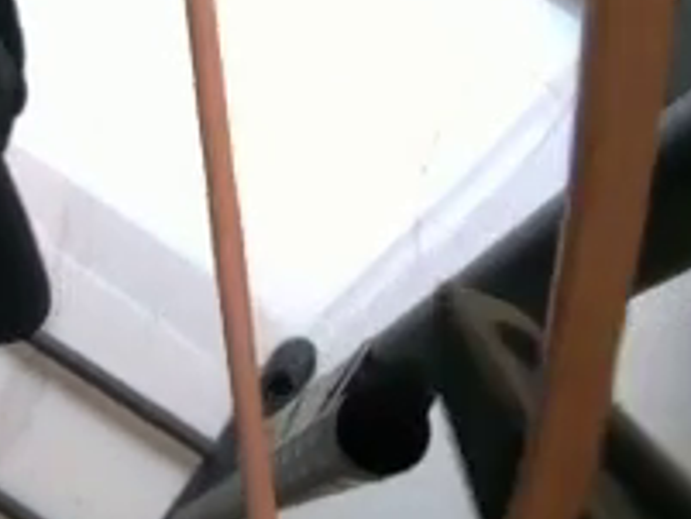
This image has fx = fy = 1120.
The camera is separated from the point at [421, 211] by 111.6cm.
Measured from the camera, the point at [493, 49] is 115.8cm away.
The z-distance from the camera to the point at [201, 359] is 103.6cm.
